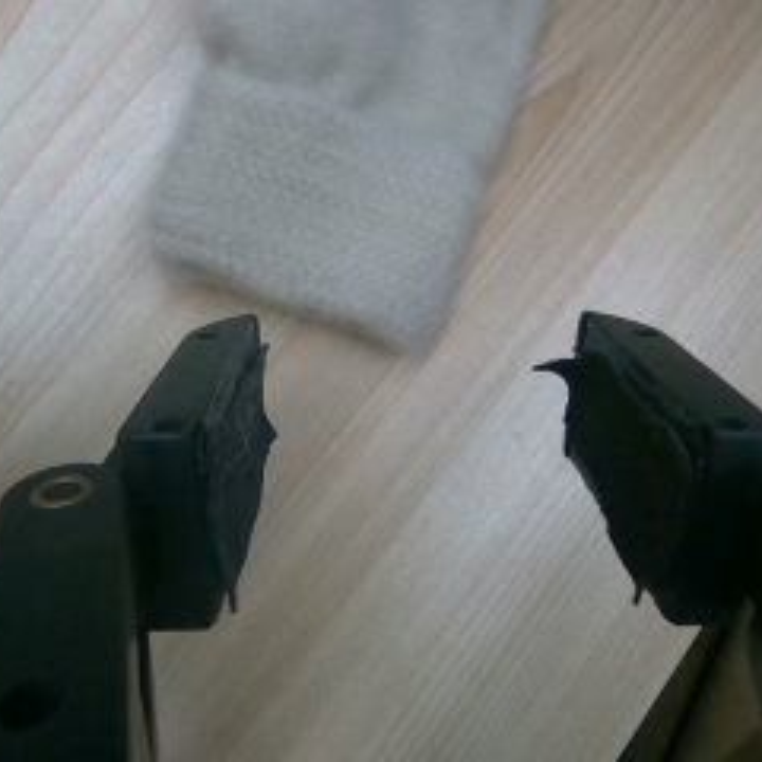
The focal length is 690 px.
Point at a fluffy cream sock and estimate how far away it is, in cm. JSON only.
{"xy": [341, 138], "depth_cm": 17.1}
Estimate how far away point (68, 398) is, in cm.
17.0
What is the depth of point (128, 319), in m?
0.175
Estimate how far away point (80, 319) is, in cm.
17.3
